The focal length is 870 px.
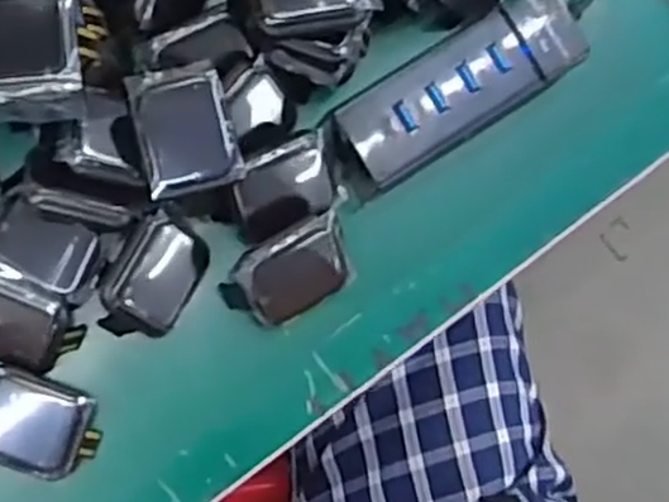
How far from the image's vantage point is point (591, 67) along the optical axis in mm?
392

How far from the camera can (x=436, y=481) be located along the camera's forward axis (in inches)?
21.48

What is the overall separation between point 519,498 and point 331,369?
250 mm

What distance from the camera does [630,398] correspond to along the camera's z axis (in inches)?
51.76

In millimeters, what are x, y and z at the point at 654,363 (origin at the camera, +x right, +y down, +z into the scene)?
(446, 166, 1301)

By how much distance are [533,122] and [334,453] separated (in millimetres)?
273

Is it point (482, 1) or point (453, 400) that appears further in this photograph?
point (453, 400)

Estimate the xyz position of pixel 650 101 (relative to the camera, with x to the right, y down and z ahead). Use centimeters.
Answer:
(13.2, -6.1, 40.6)

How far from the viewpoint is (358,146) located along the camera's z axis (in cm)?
35.2

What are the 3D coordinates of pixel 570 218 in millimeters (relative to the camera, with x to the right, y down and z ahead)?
(96, -12, 385)

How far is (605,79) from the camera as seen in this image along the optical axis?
0.396m

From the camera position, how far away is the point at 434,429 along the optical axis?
555 mm

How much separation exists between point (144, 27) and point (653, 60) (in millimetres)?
218

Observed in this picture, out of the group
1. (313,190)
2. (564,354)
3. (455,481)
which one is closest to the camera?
(313,190)

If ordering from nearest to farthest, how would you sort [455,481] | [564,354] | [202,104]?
1. [202,104]
2. [455,481]
3. [564,354]

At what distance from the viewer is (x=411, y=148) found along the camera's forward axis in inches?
14.04

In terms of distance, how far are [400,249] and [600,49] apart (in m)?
0.115

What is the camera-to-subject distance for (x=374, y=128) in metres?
0.354

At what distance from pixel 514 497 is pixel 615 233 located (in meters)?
0.752

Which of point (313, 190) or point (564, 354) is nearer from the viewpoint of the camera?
point (313, 190)

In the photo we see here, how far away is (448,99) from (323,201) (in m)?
0.062

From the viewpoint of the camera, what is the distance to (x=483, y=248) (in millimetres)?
379
